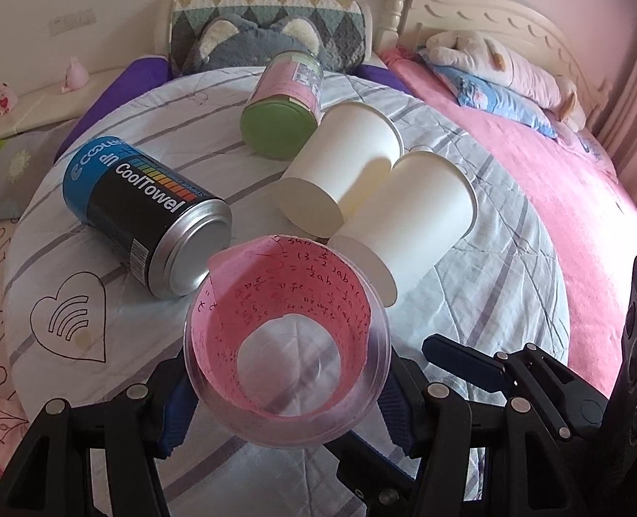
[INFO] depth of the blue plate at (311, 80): no blue plate visible
[INFO] pink-labelled jar visible: yes
[INFO] the plush toy at (496, 61) distance from lens: 82 cm
[INFO] the spot at (312, 46) depth value: 76 cm
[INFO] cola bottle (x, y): not found
